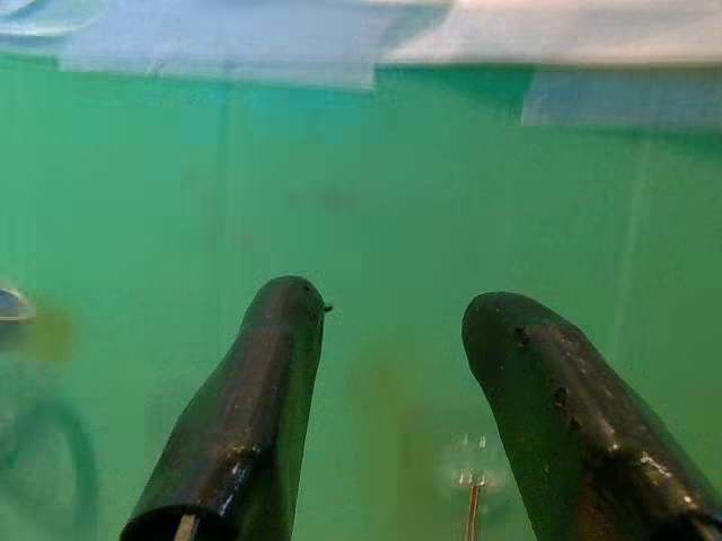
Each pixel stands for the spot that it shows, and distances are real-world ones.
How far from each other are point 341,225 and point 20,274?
122 millimetres

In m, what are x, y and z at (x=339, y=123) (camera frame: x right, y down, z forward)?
(-0.007, -0.048, 0.153)

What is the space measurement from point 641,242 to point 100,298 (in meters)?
0.188

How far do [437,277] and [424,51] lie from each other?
0.242ft

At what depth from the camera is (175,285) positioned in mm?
164

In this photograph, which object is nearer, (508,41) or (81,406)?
(508,41)

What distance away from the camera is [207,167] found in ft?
0.521

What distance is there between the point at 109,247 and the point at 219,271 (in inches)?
1.65

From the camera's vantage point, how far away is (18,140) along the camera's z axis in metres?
0.165

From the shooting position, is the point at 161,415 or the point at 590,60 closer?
the point at 590,60

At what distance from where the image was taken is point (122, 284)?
0.543 ft

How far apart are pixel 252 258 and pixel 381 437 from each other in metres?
0.075

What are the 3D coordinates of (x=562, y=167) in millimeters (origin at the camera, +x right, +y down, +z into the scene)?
(65, -32, 146)

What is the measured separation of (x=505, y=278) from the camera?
0.494ft

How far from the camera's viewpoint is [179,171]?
0.525 feet

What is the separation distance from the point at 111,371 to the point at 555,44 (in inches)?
7.49

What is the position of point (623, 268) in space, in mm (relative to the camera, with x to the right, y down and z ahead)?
(85, 1, 147)

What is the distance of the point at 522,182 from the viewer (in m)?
0.148

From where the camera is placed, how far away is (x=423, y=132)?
15.0 centimetres

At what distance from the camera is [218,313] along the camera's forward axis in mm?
163
